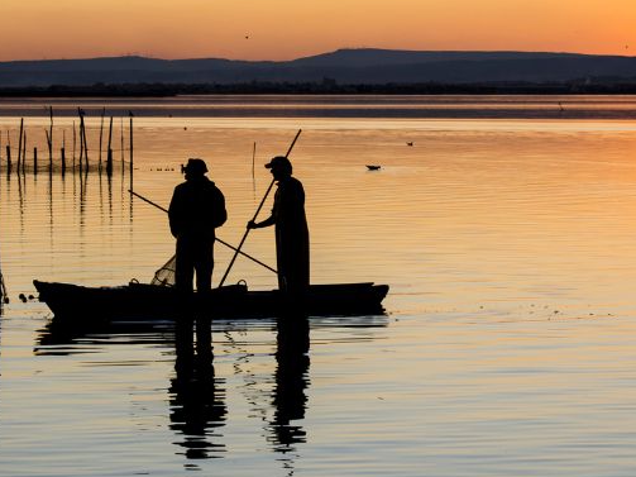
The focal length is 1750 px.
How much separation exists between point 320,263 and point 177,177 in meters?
27.7

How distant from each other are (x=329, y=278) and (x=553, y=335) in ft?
27.4

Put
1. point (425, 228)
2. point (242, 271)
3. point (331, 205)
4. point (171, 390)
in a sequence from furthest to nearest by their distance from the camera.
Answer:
point (331, 205) > point (425, 228) > point (242, 271) > point (171, 390)

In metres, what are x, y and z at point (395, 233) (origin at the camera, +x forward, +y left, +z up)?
(39.69, -1.74, 0.12)

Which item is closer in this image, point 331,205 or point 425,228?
point 425,228

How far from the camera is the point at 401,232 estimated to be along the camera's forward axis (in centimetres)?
3994

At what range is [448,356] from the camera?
855 inches

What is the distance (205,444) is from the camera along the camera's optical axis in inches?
631

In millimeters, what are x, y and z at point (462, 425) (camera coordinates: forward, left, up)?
(16781, -1373, -1781)

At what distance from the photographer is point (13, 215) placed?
1734 inches

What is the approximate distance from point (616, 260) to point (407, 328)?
34.9ft

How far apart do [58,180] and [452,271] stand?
29479 mm

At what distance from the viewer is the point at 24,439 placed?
629 inches

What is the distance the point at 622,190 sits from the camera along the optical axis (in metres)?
55.5

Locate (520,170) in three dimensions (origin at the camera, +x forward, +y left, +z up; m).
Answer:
(66.26, -7.64, 2.58)

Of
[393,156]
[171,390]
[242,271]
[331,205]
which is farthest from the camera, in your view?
[393,156]

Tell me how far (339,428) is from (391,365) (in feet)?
14.1

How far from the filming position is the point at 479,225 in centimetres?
4126

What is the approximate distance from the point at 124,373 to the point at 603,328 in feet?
23.9

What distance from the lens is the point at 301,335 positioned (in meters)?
23.9

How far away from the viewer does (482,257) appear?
34118 millimetres

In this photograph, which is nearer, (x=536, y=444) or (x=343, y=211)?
(x=536, y=444)

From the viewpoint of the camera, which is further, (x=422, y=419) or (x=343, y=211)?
(x=343, y=211)
